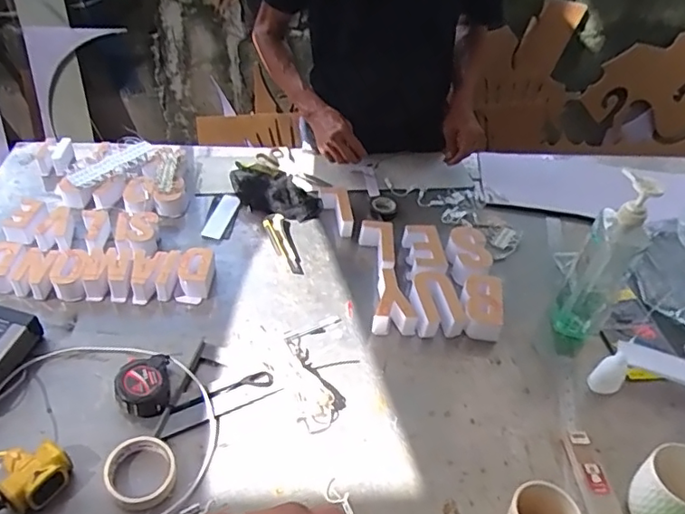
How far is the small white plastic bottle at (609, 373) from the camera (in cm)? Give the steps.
Edges: (608, 356), (608, 394)
True size ≈ 5.8 cm
Apparent size = 394 − 356 = 38 px
Focal length ≈ 570 px
Depth = focal length × true size ÷ apparent size = 570 × 5.8 ÷ 38 = 87.0 cm
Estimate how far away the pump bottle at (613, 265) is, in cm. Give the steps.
Edges: (650, 179), (563, 336)
True size ≈ 27.1 cm
Apparent size = √((650 − 563)² + (336 − 179)²) = 179 px
Depth = focal length × true size ÷ apparent size = 570 × 27.1 ÷ 179 = 86.3 cm
